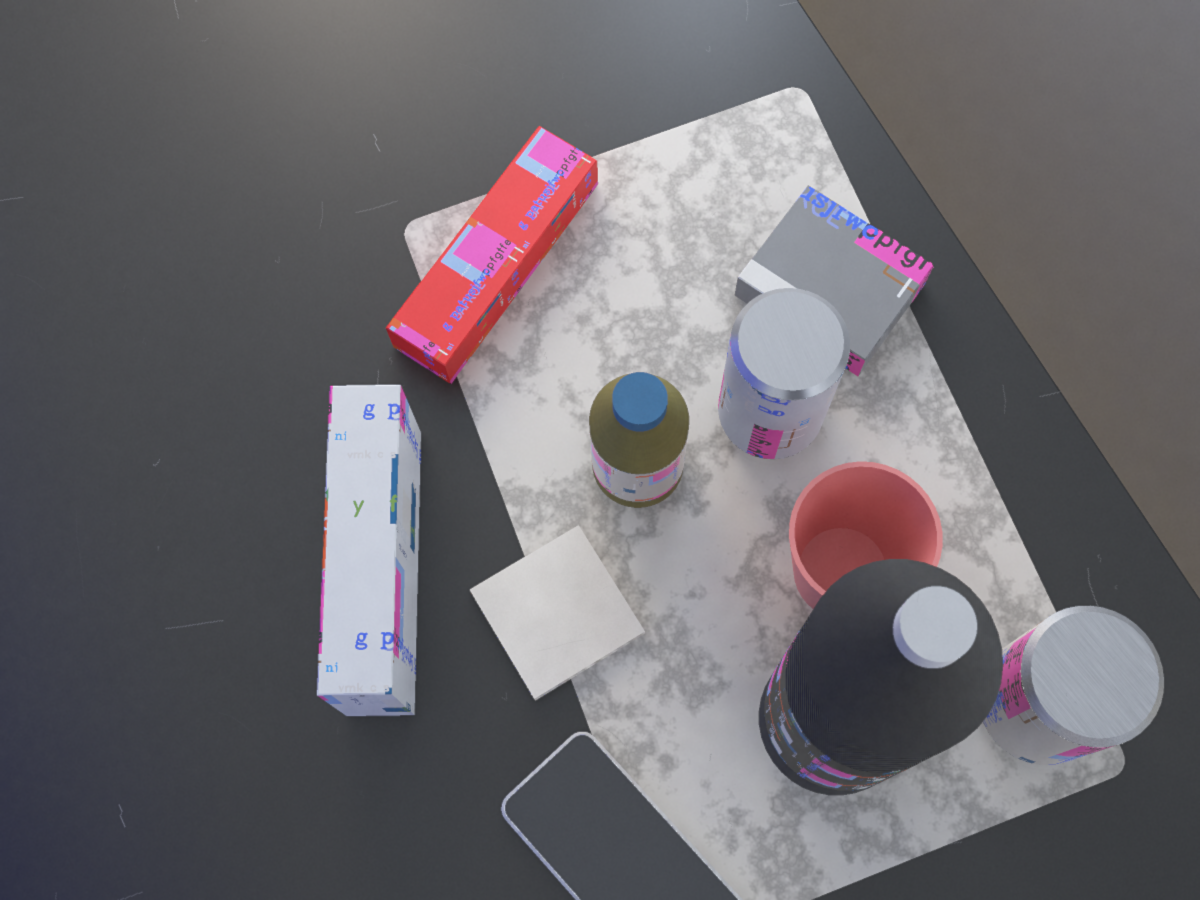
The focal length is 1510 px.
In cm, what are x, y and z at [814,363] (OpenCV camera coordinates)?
(11.7, -4.7, 82.3)

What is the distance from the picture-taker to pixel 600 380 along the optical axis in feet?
3.12

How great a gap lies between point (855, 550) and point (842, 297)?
0.16 m

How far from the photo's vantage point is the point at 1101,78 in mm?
1316

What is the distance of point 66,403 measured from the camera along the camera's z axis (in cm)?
95.4

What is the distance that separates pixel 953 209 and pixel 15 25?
1.06 metres

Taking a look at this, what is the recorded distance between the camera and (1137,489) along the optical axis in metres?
1.64

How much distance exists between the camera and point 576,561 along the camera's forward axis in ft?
2.98

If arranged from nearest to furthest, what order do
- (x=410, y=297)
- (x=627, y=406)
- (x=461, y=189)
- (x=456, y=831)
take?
(x=627, y=406), (x=456, y=831), (x=410, y=297), (x=461, y=189)

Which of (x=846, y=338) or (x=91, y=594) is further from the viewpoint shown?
(x=91, y=594)

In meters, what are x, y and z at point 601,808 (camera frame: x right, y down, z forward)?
(0.001, 0.206, 0.867)

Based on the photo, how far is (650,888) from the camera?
0.85 metres

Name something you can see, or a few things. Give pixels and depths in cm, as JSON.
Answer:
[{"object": "tile", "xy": [557, 612], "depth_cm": 90.1}, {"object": "can", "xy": [1075, 687], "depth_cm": 78.2}]

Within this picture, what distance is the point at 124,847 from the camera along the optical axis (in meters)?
0.87

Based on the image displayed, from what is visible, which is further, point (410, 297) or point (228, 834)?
point (410, 297)

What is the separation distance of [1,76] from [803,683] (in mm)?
705

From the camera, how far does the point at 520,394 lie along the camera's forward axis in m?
0.95

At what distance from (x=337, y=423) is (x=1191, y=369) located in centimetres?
90.1
